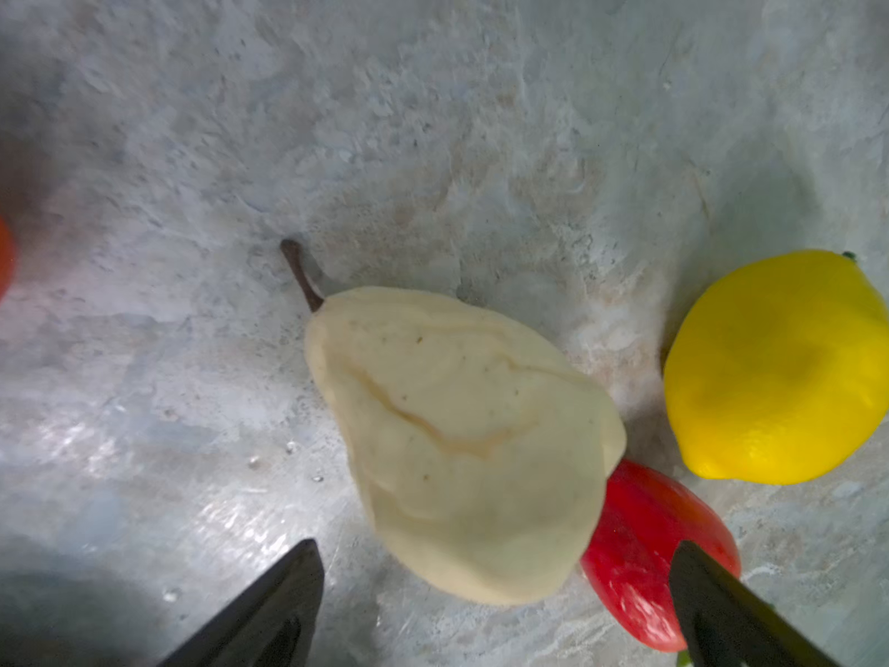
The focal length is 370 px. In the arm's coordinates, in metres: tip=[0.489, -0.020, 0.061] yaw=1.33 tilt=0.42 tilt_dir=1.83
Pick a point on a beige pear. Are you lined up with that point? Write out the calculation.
Beige pear: at (460, 438)
Going straight down, the gripper lands at: (447, 449)
Error right in the picture ≈ -0.011 m (as if seen from straight overhead; perspective puts the point's pixel right of the landing spot)
Error up in the picture ≈ 0.037 m
Picture right, in the arm's axes = (cos(yaw), sin(yaw)) = (cos(1.33), sin(1.33)) = (0.238, 0.971)
Picture up, in the arm's axes = (-sin(yaw), cos(yaw)) = (-0.971, 0.238)
Move = error right * picture right + error up * picture up = -0.011 * (0.238, 0.971) + 0.037 * (-0.971, 0.238) = (-0.039, -0.002) m
Goal = tip + move = (0.489, -0.020) + (-0.039, -0.002) = (0.450, -0.022) m
Length of the move = sqrt((-0.039)^2 + (-0.002)^2) = 0.039 m
Lined up (within 0.02 m)? 0.039 >= 0.02, so no
